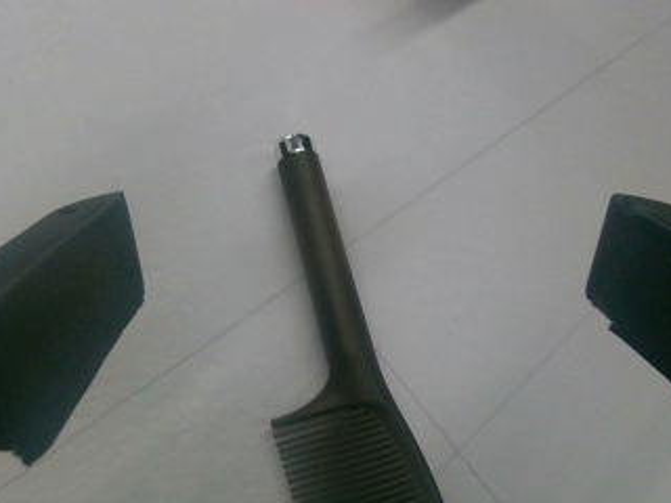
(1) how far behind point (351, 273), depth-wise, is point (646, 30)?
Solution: 0.106 metres
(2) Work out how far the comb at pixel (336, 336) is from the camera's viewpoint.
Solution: 0.181 metres
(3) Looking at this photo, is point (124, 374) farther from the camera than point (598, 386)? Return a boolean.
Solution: false
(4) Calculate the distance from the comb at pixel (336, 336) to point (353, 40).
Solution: 0.167 metres
